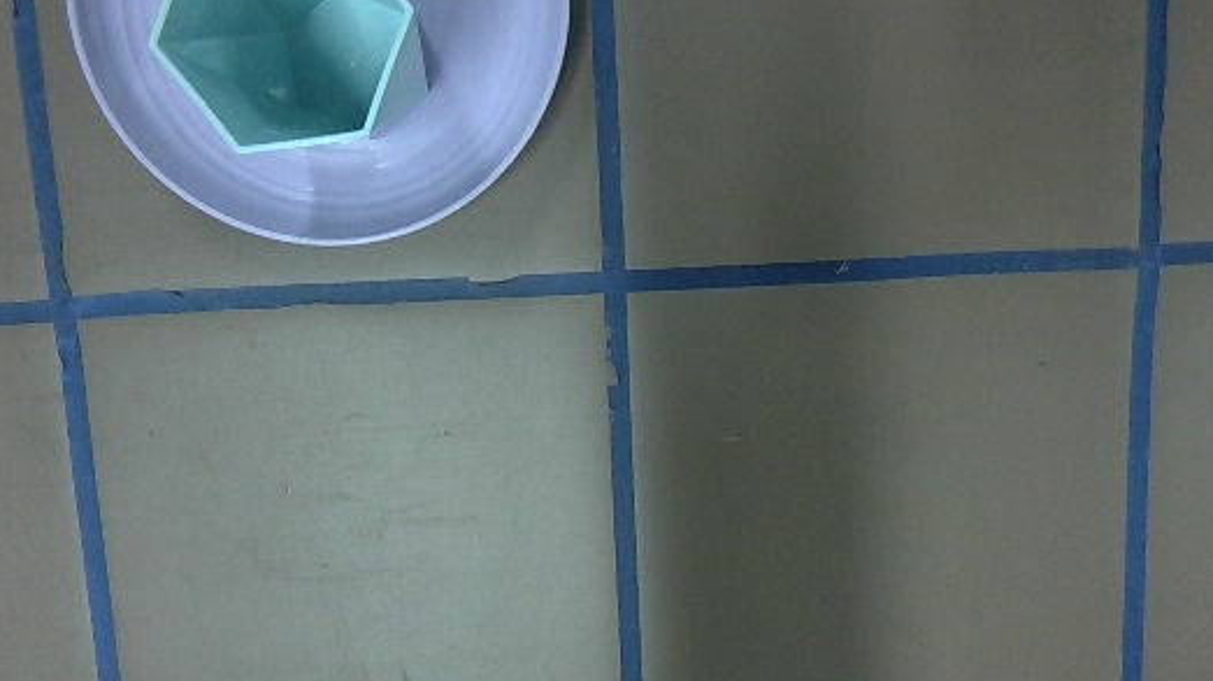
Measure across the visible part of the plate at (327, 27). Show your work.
Actual size ≈ 19.7 cm
Opposite edges: (73, 27), (565, 27)
Size in the image = 565 - 73 = 492 px
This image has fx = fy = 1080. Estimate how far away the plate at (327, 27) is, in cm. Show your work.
Distance = focal length * actual size / size in the image = 1080 * 19.7 / 492 = 43.2 cm
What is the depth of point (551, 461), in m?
0.490
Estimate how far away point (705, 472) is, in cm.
49.4
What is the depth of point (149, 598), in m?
0.495
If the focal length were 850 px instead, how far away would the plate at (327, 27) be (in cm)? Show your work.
Distance = focal length * actual size / size in the image = 850 * 19.7 / 492 = 34.0 cm
